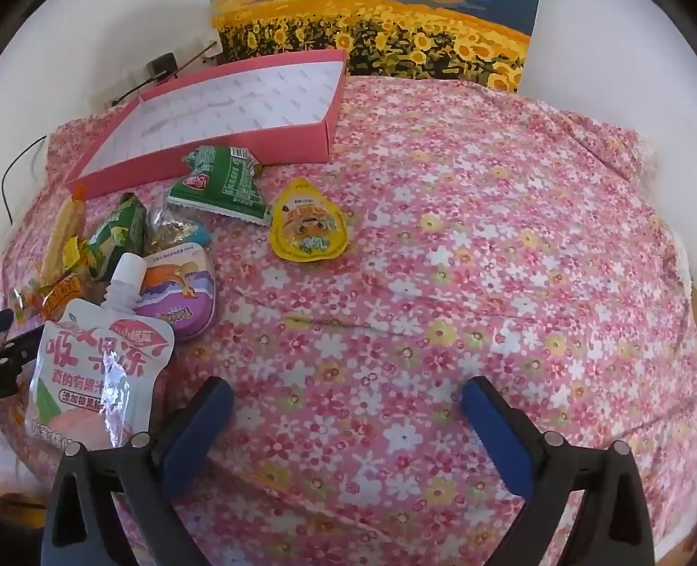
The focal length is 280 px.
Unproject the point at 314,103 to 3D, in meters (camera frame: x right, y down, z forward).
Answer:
(-0.030, -0.161, 0.216)

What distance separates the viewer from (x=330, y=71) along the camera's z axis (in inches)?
9.66

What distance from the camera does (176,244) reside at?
13.0 cm

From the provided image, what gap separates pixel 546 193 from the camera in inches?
6.54

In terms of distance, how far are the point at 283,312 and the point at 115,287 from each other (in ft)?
0.27

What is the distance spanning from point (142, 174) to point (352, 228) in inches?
7.14

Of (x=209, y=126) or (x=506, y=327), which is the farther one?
(x=209, y=126)

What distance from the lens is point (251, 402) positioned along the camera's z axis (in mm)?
101

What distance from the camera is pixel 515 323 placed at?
11.4 centimetres

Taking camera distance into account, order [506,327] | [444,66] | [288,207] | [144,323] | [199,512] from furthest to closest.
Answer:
[444,66]
[288,207]
[506,327]
[144,323]
[199,512]

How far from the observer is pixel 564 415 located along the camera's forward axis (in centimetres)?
8.9

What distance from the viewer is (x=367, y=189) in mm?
163

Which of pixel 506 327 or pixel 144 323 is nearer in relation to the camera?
pixel 144 323

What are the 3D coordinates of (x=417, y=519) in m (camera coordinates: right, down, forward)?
(0.025, 0.084, 0.073)

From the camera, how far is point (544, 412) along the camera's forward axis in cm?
9.1

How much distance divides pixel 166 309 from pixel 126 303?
0.02 meters

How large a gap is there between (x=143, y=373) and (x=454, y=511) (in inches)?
4.85

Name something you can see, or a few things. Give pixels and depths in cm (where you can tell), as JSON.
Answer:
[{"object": "empty pink box", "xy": [237, 140], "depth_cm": 15.6}, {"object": "white jelly pouch", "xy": [93, 376]}, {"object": "green packet", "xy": [222, 185], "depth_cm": 13.0}, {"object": "pink flowered cloth", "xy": [462, 265], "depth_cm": 13.2}, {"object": "purple tin", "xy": [183, 289], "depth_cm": 11.1}, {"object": "yellow jelly cup", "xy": [308, 226], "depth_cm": 13.2}]
